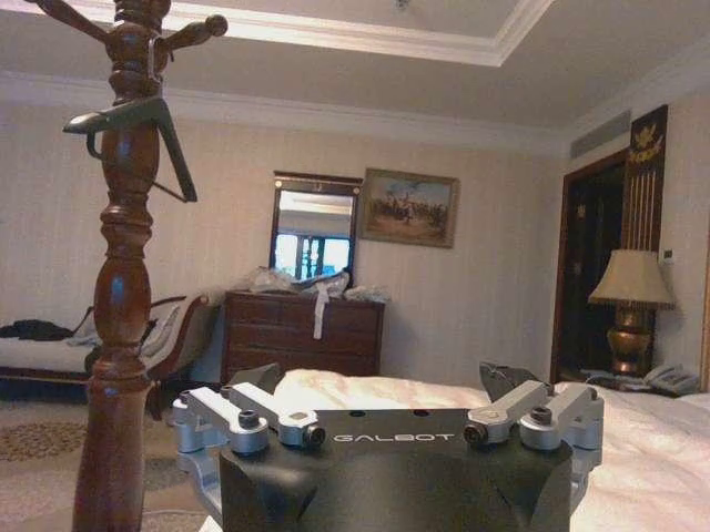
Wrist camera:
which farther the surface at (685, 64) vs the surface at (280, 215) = surface at (280, 215)
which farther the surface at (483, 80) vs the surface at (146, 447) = surface at (483, 80)
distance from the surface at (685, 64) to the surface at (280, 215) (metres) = 2.89
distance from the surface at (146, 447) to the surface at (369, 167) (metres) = 2.63
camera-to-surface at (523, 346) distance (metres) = 3.81
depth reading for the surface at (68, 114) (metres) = 3.57
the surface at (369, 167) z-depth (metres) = 3.75
